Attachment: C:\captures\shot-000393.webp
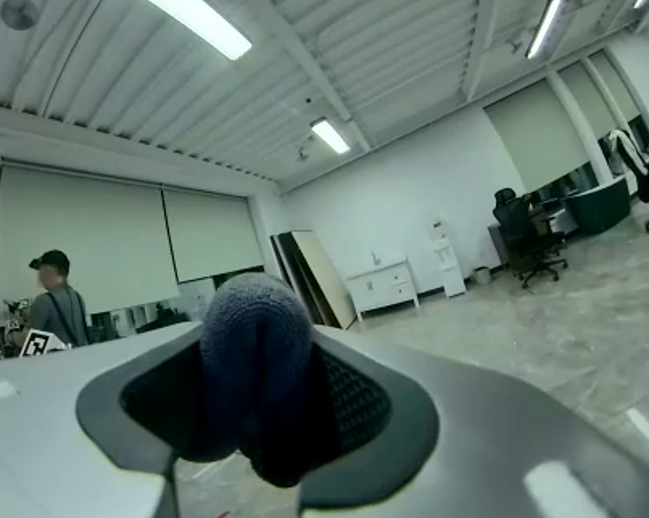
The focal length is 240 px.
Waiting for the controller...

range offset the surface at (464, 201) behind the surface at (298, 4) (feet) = 9
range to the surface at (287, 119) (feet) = 9
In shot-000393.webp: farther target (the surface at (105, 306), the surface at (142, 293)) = surface at (142, 293)
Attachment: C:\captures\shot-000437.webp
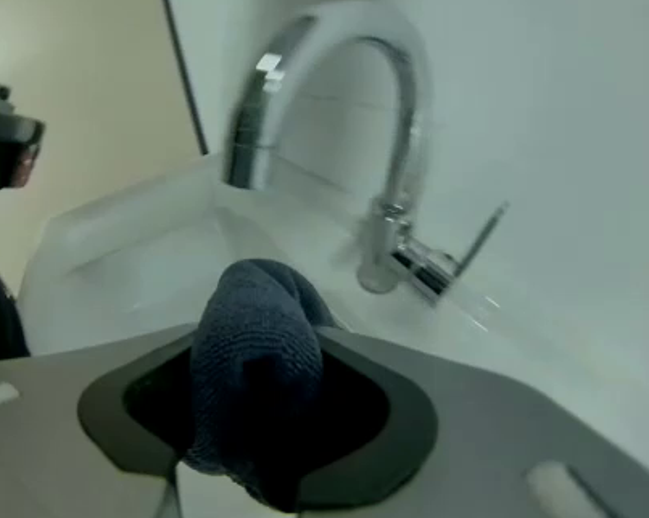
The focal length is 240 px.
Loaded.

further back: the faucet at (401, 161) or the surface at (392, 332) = surface at (392, 332)
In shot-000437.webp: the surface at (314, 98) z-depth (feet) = 1
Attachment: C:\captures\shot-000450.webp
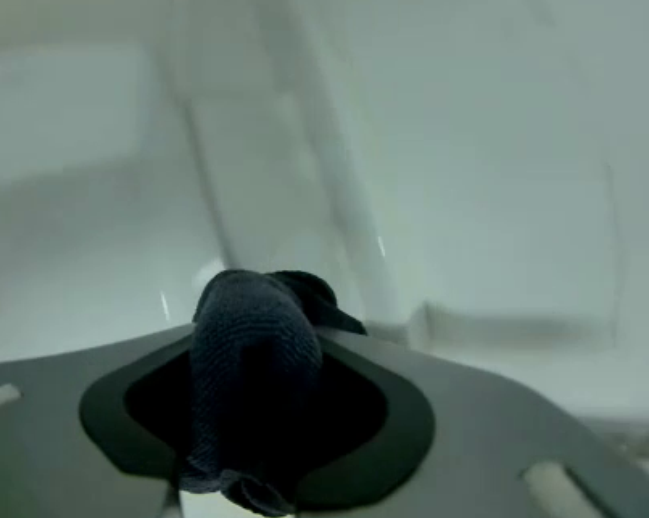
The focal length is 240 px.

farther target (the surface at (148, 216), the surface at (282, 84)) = surface at (282, 84)
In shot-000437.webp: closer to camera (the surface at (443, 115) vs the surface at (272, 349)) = surface at (272, 349)
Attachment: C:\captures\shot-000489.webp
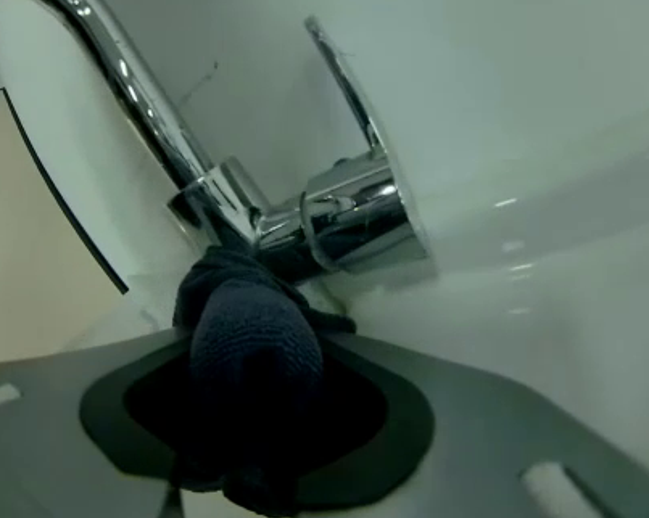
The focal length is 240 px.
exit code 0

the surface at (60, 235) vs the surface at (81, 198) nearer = surface at (81, 198)
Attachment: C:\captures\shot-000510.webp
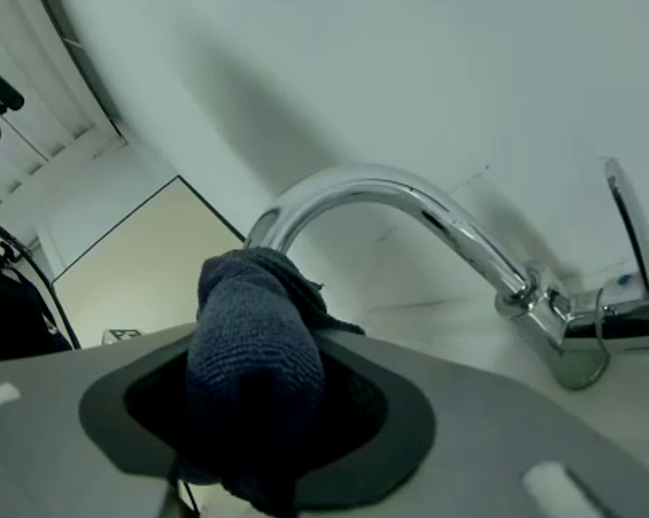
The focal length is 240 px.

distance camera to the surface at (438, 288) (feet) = 1
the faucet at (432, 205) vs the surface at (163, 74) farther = surface at (163, 74)
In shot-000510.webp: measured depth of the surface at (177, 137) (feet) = 2
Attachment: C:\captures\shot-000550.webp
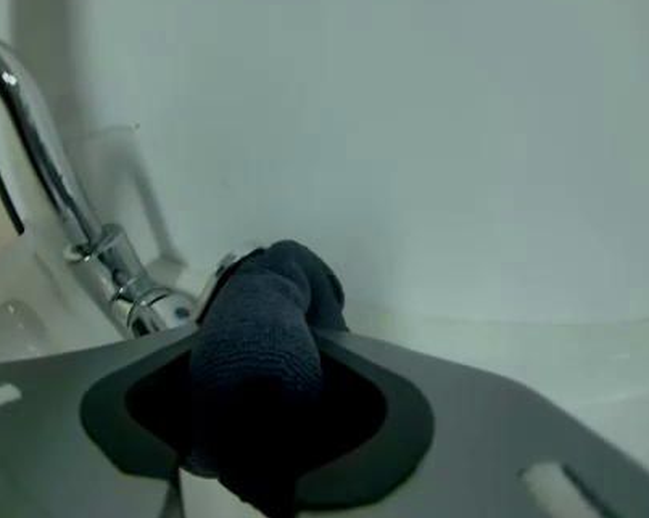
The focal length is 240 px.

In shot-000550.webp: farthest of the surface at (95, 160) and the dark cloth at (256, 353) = surface at (95, 160)
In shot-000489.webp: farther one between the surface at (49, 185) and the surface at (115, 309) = surface at (49, 185)
